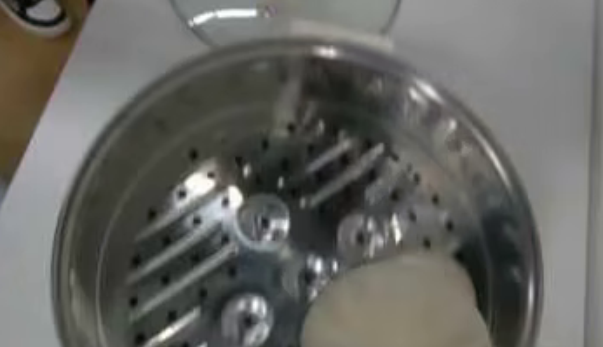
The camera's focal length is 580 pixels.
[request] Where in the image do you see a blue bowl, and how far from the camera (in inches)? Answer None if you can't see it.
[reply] None
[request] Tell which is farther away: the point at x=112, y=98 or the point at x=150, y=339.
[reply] the point at x=112, y=98
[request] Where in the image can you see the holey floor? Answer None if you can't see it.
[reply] x=223, y=246
